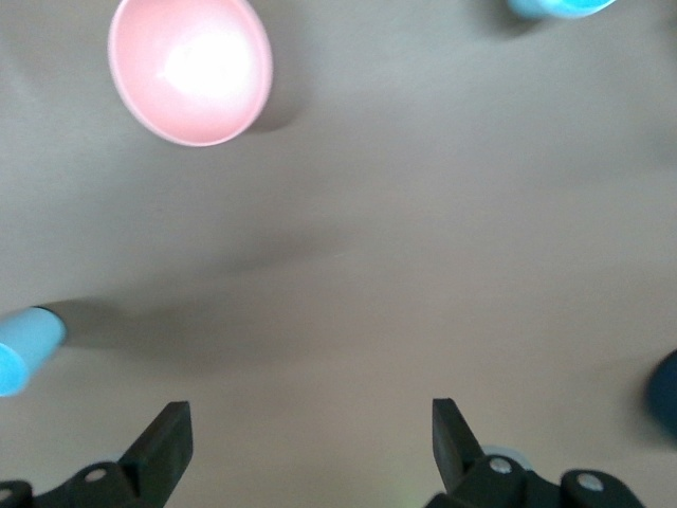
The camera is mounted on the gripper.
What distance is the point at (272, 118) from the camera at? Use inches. 16.2 in
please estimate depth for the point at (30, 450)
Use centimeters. 60.4 cm
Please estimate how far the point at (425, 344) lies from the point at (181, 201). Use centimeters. 33.4 cm
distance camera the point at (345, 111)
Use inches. 16.0 in
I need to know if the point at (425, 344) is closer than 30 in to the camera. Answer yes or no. yes
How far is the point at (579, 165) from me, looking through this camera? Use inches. 16.5 in
